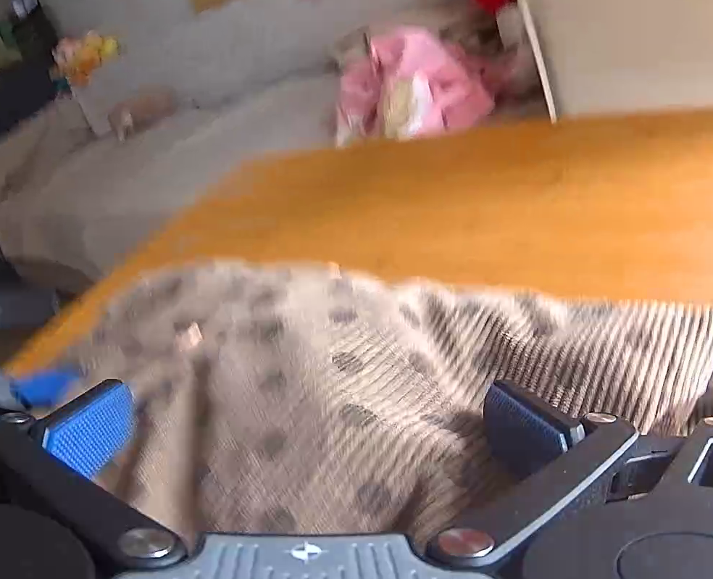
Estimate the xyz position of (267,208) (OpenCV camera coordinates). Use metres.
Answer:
(-0.079, -0.072, 0.475)

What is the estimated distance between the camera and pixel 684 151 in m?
0.31

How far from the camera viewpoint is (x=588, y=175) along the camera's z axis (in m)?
0.33

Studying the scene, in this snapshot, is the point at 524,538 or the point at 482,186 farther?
the point at 482,186

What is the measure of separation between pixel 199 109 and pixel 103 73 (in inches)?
27.82

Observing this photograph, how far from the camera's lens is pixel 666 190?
285mm

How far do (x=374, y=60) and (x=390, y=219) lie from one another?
34.9 cm

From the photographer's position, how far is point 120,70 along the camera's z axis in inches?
69.65

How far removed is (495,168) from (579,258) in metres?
0.14

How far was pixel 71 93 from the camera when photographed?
2049 millimetres

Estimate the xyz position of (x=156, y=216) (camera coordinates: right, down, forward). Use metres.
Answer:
(-0.372, -0.135, 0.954)

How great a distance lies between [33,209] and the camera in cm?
141.0

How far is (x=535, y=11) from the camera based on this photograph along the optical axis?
40.8 cm

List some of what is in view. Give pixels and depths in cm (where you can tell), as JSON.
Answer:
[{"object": "brown ribbed corduroy garment", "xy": [372, 381]}, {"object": "crumpled pink garment", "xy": [409, 93], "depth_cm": 56.2}, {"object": "cream armchair", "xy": [654, 34], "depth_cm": 35.9}, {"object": "orange-yellow wooden table", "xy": [553, 201], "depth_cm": 32.1}]

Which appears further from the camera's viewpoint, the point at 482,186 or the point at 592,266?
the point at 482,186

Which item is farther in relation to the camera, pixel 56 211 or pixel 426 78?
pixel 56 211

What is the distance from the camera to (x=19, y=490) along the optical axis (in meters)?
0.07

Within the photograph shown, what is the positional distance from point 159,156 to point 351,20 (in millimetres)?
544
